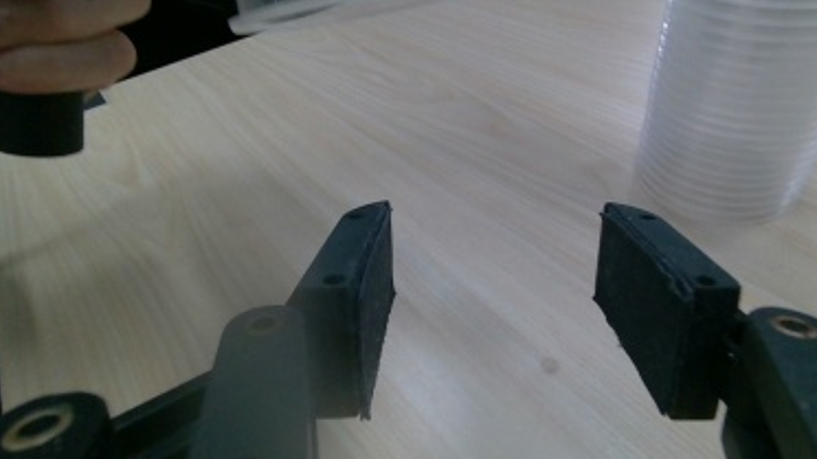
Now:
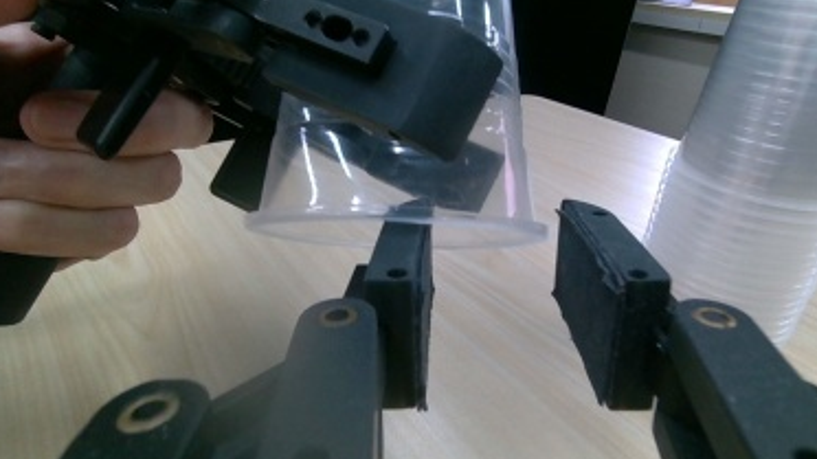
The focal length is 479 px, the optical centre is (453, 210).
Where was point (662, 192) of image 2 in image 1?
[668, 18]
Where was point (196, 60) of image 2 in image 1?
out of view
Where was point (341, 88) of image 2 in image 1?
moved
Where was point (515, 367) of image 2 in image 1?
[525, 230]
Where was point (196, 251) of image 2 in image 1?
[200, 162]
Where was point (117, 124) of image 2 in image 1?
moved
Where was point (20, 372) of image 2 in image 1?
[62, 293]
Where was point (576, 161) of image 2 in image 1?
[585, 8]
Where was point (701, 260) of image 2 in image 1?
[714, 89]
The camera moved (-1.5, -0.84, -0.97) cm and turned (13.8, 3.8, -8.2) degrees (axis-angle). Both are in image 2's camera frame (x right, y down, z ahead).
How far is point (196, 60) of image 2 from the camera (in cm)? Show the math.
Same point in image 1: out of view, so can't triangulate
Depth: about 13.5 cm
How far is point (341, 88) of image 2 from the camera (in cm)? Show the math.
Same point in image 1: it moved, so can't triangulate
Depth: about 8.6 cm
